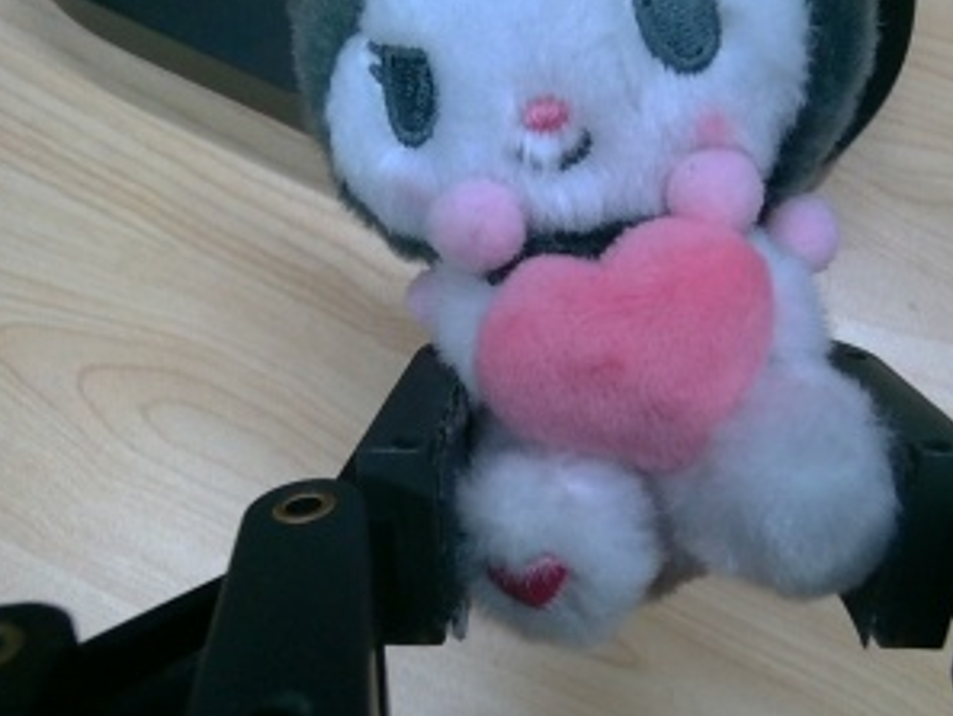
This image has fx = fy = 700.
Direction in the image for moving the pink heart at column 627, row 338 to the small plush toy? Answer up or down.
up
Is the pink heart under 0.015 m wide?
no
